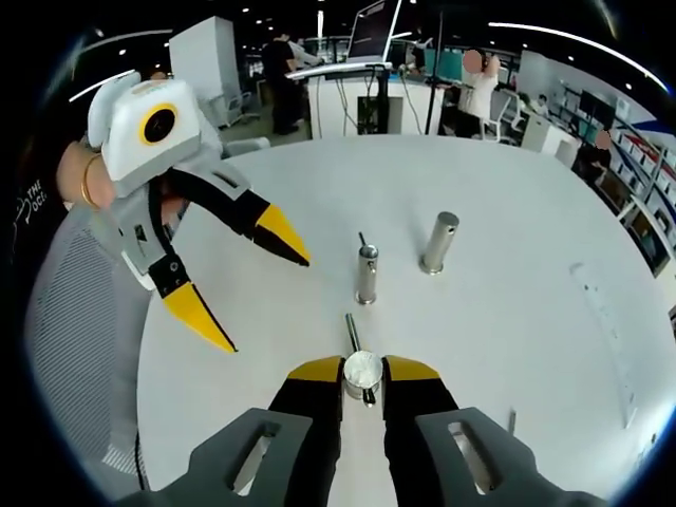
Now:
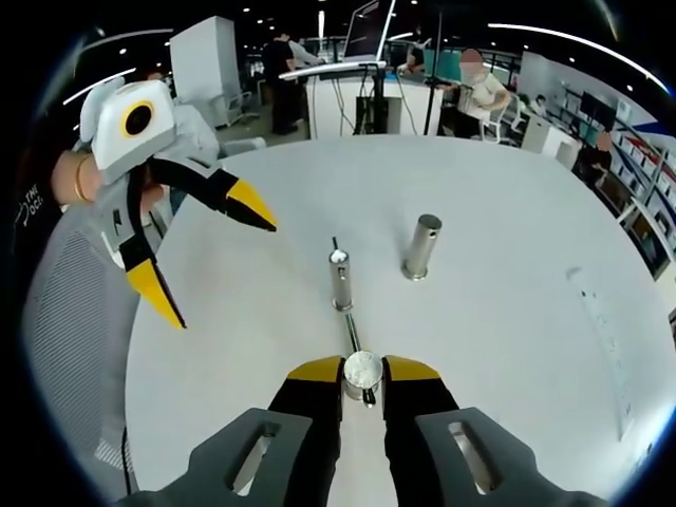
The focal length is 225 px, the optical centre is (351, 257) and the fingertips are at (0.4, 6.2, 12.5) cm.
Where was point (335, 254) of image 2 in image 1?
[366, 248]
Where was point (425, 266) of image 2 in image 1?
[441, 262]
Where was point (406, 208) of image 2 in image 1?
[417, 207]
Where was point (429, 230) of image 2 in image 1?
[448, 227]
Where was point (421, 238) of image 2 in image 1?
[440, 234]
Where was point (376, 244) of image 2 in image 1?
[392, 240]
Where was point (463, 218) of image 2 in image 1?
[473, 216]
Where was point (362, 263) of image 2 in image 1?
[382, 259]
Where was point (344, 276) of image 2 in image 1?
[374, 269]
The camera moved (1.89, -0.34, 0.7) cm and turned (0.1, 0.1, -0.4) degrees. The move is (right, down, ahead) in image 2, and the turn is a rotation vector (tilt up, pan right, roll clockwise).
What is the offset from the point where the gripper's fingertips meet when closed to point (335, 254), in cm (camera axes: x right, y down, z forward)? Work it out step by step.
In image 1: (366, 248)
Lens distortion: small
With the camera's turn undone = (366, 248) rotated by (-0.1, -0.1, 0.4) degrees = (366, 248)
Parallax in x = 366 − 335 = 31 px
Pixels from centre = 366 − 351 = 15 px
Depth = (focal length × move right − pixels from centre × move ahead) ÷ parallax = (225 × 1.89 − 15 × 0.7) ÷ 31 = (425.25 − 10.5) ÷ 31 = 414.75 ÷ 31 = 13.4 cm
Right of the camera = (x − centre x) × depth ÷ focal length = (335 − 351) × 13.4 ÷ 225 = -1.0 cm
Down from the camera = (y − centre y) × depth ÷ focal length = (254 − 257) × 13.4 ÷ 225 = -0.2 cm
Offset = (right, down, depth) − fingertips = (-1.0, -0.2, 13.4) − (0.4, 6.2, 12.5) = (-1.4, -6.4, 0.9) cm
Would the fingertips close on that exact spot? no
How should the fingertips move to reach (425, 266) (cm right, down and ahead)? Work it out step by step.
In image 1: (441, 262)
Lens distortion: too large to triangulate
Depth by eye ≈ 19.7 cm
Right of the camera ≈ 6.8 cm
Down from the camera ≈ 0.8 cm
Offset = (right, down, depth) − fingertips = (6.8, 0.8, 19.7) − (0.4, 6.2, 12.5) = (6.4, -5.4, 7.2) cm
Would the fingertips close on that exact spot? no
